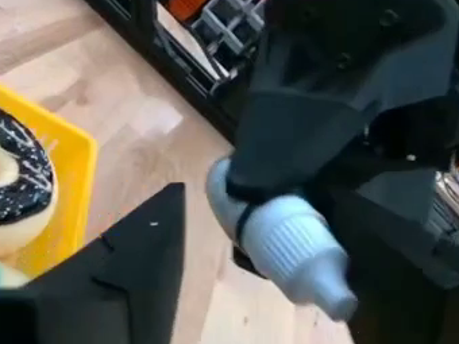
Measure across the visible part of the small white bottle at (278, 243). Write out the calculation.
Actual span ~ 1.8 cm
Opposite edges: (256, 269), (312, 207)
Apparent span = sqrt((312 - 256)**2 + (269 - 207)**2) = 84 px
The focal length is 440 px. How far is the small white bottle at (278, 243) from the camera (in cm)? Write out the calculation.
Distance = focal length * actual span / apparent span = 440 * 1.8 / 84 = 9.4 cm
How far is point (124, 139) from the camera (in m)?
0.376
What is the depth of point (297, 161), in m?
0.100
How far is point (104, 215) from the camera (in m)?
0.304
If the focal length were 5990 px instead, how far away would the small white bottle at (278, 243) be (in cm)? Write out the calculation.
Distance = focal length * actual span / apparent span = 5990 * 1.8 / 84 = 128.4 cm
